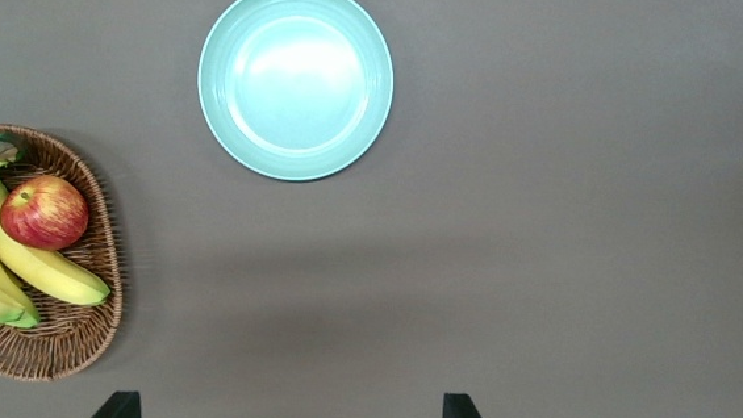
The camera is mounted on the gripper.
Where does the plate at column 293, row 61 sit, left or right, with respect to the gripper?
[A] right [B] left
B
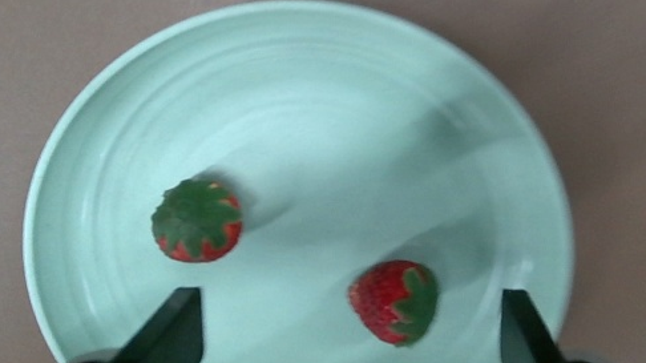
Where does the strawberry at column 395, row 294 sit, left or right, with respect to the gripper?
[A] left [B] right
B
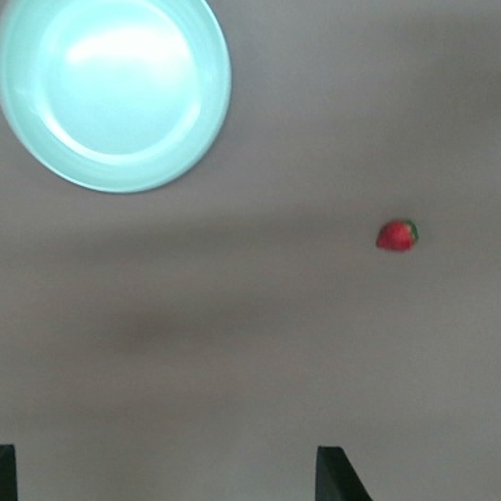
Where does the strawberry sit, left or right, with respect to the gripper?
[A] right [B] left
A
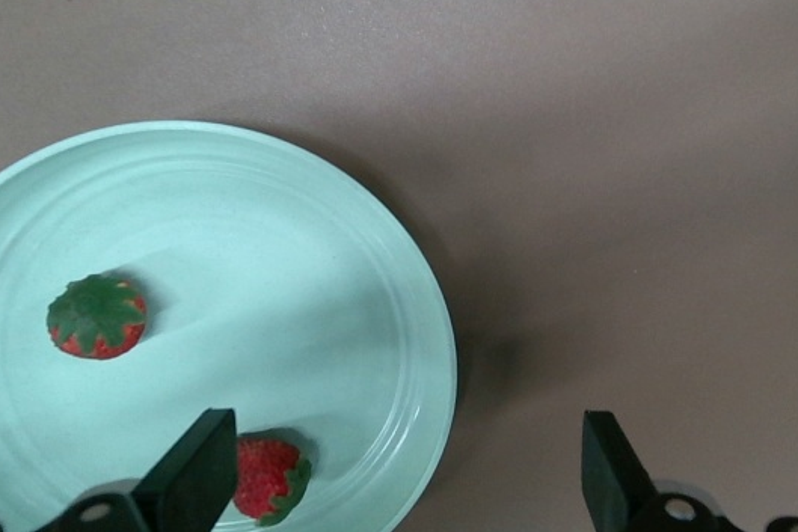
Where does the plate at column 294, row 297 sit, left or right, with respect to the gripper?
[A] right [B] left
B
